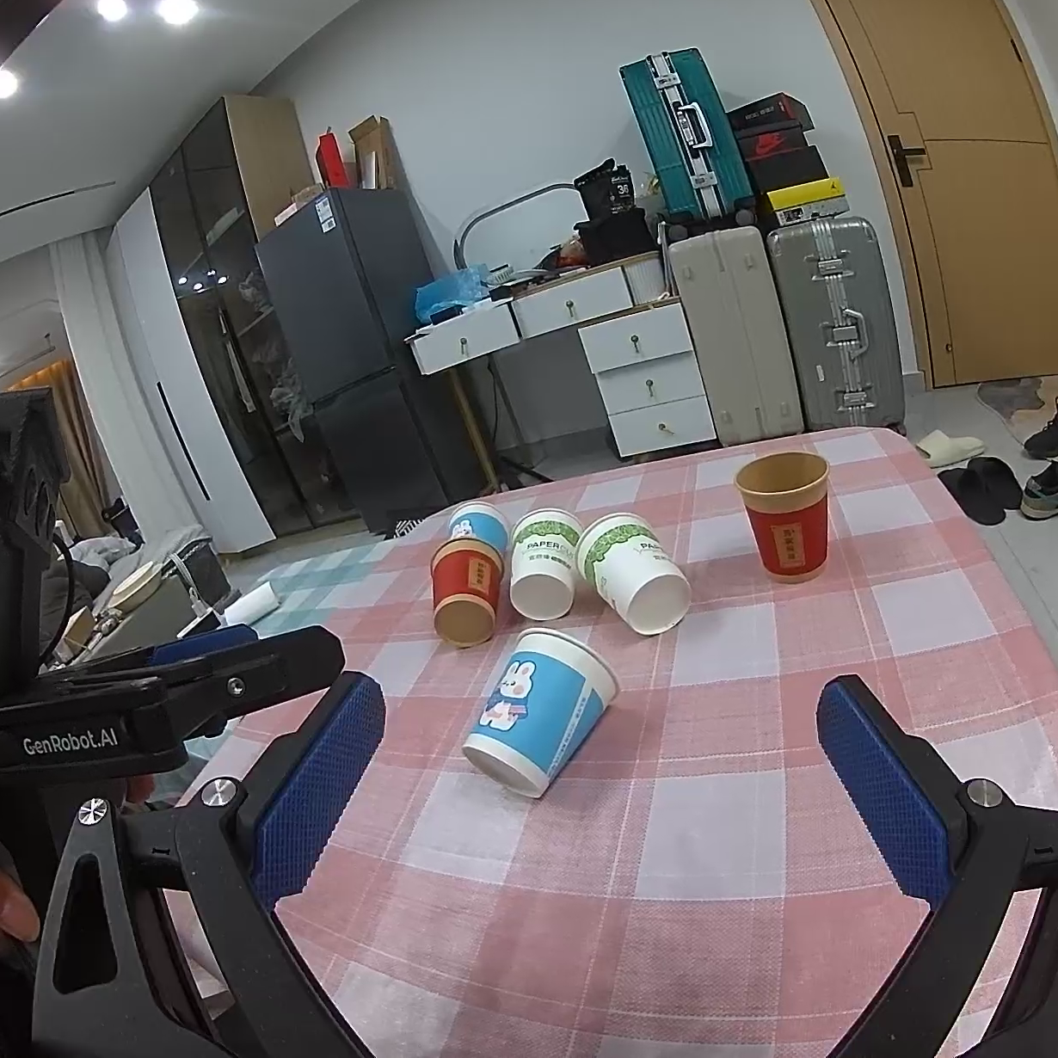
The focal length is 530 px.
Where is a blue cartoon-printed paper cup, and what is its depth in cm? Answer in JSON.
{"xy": [555, 686], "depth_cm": 29.0}
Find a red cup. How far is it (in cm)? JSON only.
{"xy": [802, 535], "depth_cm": 36.6}
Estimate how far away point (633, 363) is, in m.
1.673
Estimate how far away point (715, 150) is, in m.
1.278
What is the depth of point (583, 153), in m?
1.700
